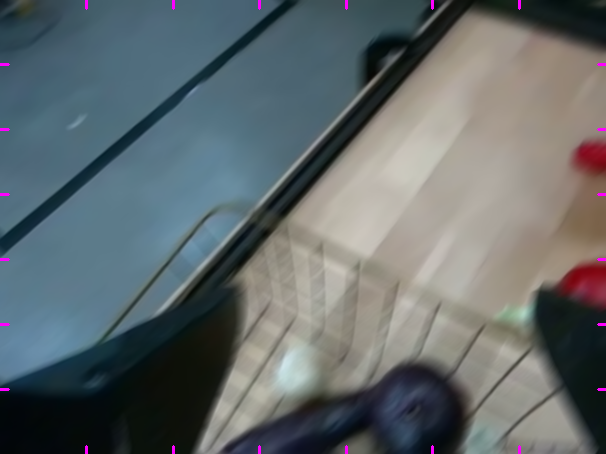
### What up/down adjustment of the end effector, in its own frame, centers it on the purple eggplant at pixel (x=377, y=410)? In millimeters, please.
down by 152mm

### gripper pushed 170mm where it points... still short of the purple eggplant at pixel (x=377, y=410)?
nope

